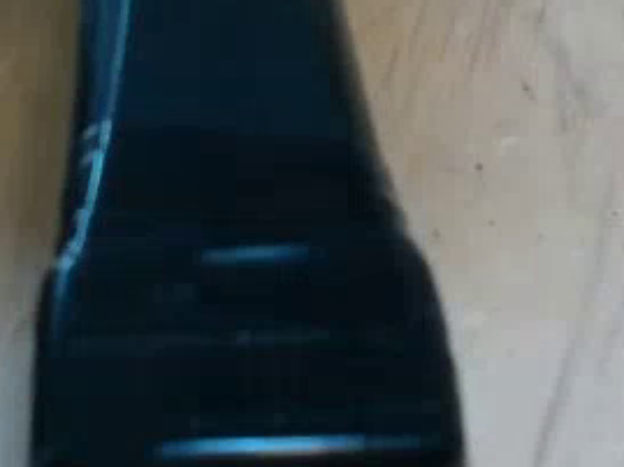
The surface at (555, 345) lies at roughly 25 centimetres from the camera.
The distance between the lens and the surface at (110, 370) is 8 centimetres.
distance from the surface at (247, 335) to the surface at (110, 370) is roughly 1 centimetre
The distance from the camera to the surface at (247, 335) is 9 centimetres.
